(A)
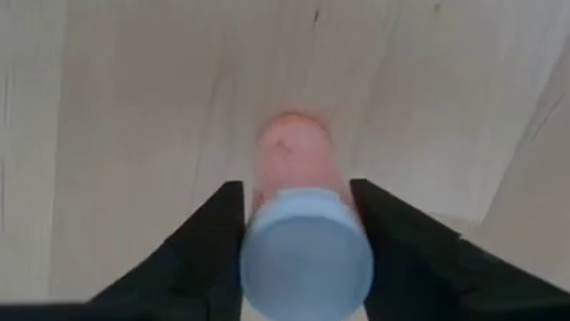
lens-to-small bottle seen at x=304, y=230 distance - 9 centimetres
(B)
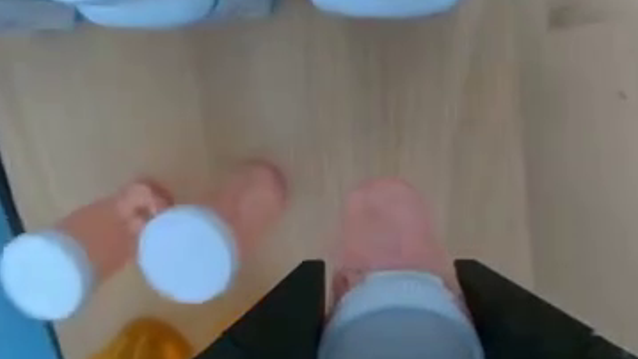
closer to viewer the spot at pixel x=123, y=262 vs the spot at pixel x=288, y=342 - the spot at pixel x=288, y=342
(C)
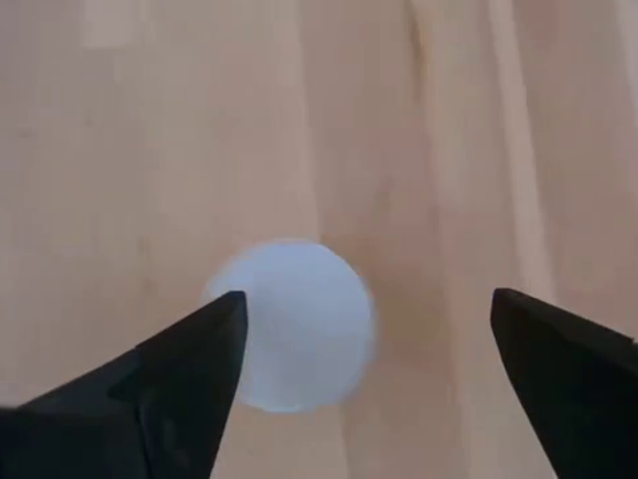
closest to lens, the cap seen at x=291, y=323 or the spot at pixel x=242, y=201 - the cap seen at x=291, y=323
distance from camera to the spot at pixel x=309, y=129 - 19 centimetres
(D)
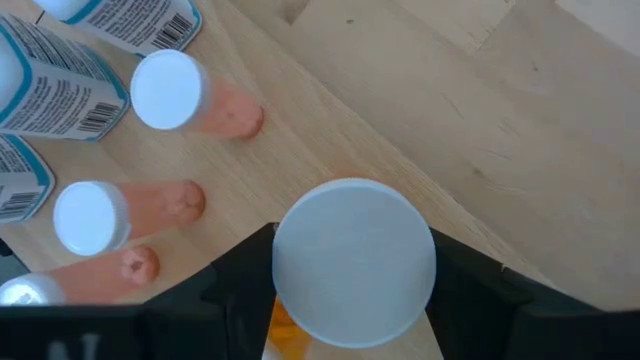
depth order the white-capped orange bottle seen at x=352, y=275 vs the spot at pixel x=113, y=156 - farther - the spot at pixel x=113, y=156
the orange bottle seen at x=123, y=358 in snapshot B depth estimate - 22 centimetres
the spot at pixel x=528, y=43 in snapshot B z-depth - 22 centimetres
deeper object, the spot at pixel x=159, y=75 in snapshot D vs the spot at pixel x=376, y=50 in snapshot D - the spot at pixel x=376, y=50 in snapshot D
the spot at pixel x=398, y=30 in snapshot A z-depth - 13 centimetres
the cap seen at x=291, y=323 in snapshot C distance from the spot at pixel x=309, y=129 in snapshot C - 10 centimetres
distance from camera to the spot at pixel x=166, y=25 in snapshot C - 19 centimetres
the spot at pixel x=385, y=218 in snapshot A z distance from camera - 9 centimetres
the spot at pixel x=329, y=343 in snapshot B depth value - 8 centimetres
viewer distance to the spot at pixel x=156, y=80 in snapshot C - 19 centimetres
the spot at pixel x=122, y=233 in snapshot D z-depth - 12 centimetres
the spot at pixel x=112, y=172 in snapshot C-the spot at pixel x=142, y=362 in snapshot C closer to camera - the spot at pixel x=142, y=362 in snapshot C
